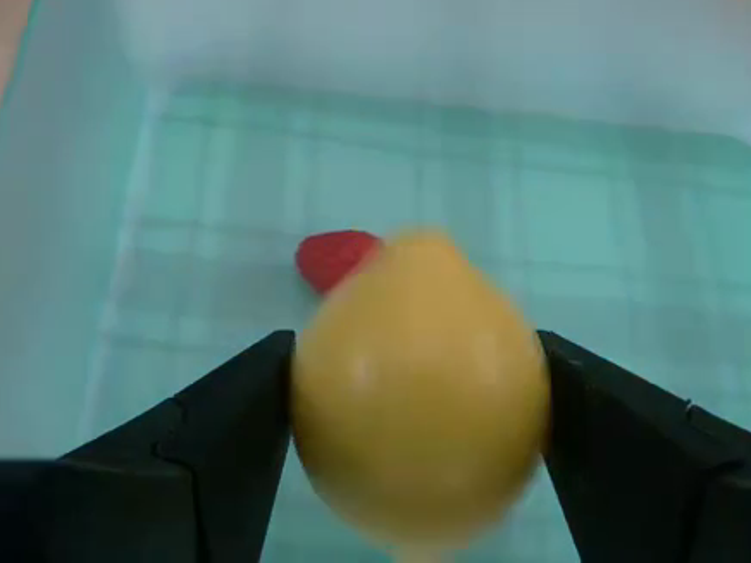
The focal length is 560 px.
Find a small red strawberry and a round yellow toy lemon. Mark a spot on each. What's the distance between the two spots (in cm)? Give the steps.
Small red strawberry: at (333, 252), depth ≈ 15.7 cm
Round yellow toy lemon: at (421, 381), depth ≈ 7.5 cm
Offset in the image plane ≈ 2.4 cm
Depth offset = 15.7 − 7.5 = 8.2 cm
Total distance = √(offset in the image plane² + depth offset²) = √(2.4² + 8.2²) = 8.5 cm
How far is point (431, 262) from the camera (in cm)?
8.5
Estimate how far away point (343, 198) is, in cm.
18.7
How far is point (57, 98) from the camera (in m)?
0.126
